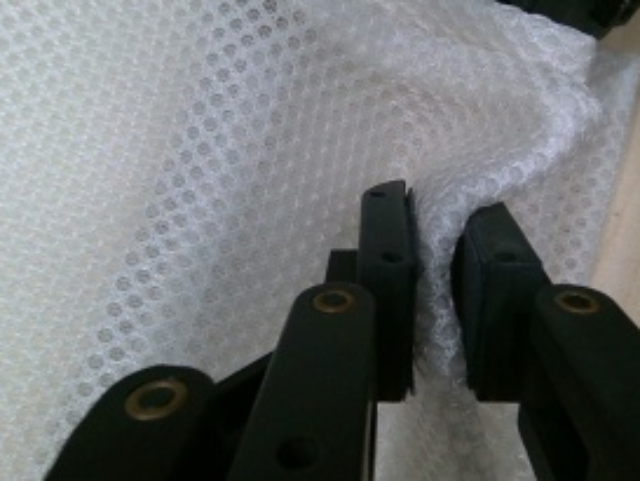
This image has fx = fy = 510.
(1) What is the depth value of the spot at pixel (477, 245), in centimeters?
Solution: 7.7 centimeters
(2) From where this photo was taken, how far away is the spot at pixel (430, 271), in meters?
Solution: 0.086 meters
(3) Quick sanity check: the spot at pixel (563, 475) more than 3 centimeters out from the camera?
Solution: Yep
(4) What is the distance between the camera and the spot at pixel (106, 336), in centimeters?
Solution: 11.2 centimeters
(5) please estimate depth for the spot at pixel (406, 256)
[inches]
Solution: 3.0 inches
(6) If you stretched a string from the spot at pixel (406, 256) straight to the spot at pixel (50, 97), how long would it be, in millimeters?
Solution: 92 millimeters
